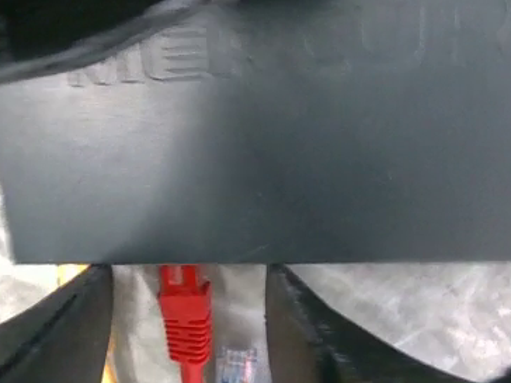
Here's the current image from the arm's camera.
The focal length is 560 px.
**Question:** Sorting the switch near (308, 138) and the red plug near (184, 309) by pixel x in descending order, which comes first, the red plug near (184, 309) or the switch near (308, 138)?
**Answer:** The switch

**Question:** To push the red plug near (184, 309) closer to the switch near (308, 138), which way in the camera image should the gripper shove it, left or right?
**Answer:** Right

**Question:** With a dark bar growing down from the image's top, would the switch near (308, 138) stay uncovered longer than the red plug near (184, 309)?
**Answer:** No

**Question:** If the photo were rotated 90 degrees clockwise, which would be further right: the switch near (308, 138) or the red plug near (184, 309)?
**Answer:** The switch

